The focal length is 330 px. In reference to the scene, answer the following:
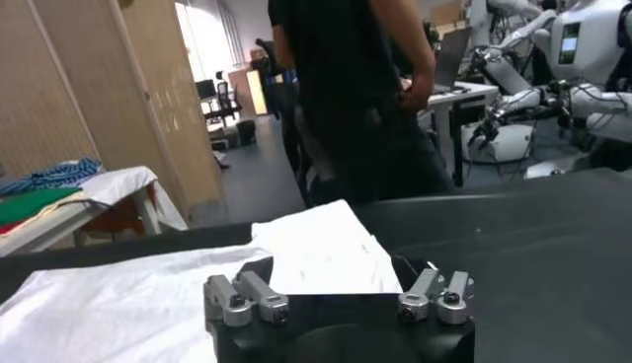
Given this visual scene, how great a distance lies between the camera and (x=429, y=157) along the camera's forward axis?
103.7cm

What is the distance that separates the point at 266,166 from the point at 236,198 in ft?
2.857

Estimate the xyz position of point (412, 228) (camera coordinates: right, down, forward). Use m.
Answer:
(0.130, 0.058, 0.449)

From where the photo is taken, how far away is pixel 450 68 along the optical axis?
1.398m

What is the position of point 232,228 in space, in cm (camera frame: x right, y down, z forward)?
(-14.6, 7.2, 55.7)

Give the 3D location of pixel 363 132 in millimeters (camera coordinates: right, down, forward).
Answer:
(139, -163, 986)

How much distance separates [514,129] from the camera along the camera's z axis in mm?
2453

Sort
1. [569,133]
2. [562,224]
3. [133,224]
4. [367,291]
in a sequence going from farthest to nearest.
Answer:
[569,133], [133,224], [562,224], [367,291]

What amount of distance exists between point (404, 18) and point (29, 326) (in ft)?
3.118

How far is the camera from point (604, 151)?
1.629 m

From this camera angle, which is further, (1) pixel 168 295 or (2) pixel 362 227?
(2) pixel 362 227

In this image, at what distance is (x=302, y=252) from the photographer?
1.448ft

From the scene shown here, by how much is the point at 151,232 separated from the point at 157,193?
152 millimetres

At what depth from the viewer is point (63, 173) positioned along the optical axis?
1096 mm

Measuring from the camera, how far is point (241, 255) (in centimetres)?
45.7

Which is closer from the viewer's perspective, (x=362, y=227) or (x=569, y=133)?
(x=362, y=227)

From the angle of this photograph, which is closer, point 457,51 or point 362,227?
point 362,227

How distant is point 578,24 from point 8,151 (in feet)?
10.178

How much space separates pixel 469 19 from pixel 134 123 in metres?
2.417

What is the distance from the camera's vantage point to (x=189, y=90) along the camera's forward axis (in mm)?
2422

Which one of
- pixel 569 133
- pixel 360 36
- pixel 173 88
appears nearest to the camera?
pixel 360 36

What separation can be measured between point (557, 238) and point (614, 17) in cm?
140.0

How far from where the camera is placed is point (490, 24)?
228.2cm
